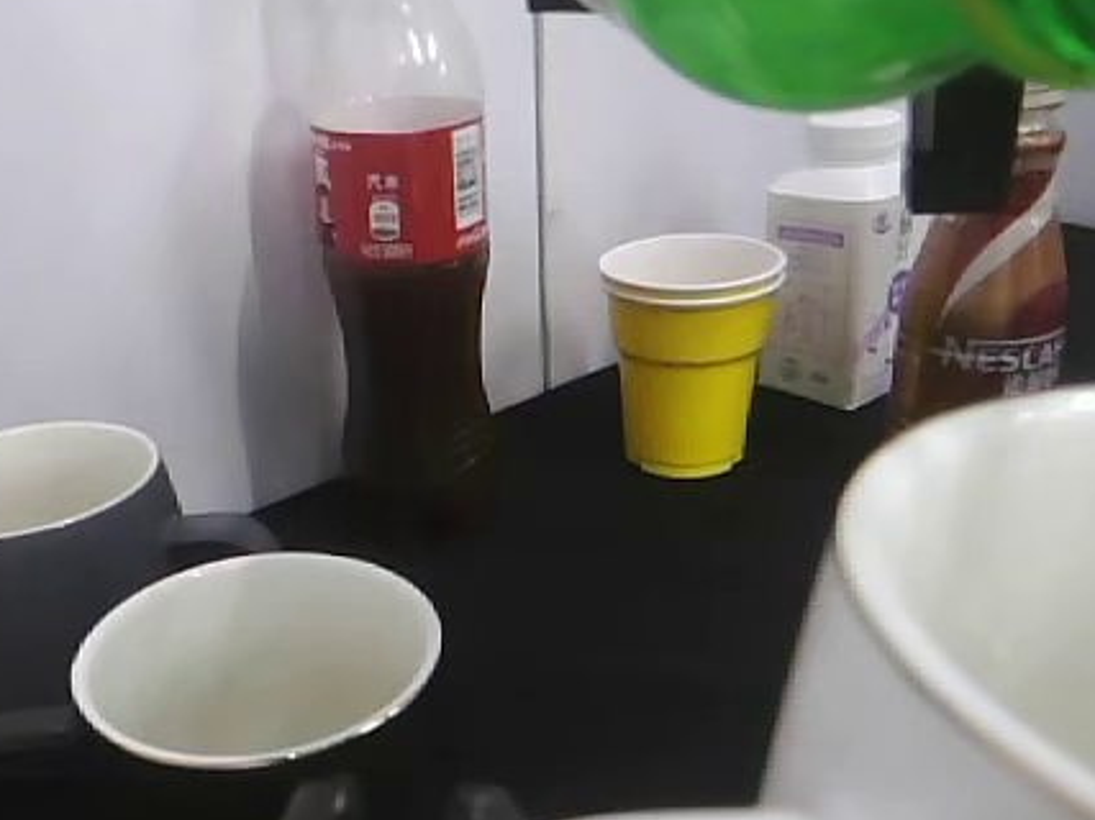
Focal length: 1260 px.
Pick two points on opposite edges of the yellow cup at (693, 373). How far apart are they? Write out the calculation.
True span: about 10.4 cm
Edge pixels: (693, 234), (693, 477)
Span in the image = 477 - 234 = 243 px
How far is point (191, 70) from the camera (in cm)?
44.5
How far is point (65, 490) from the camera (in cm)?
39.3
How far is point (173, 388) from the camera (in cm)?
47.8
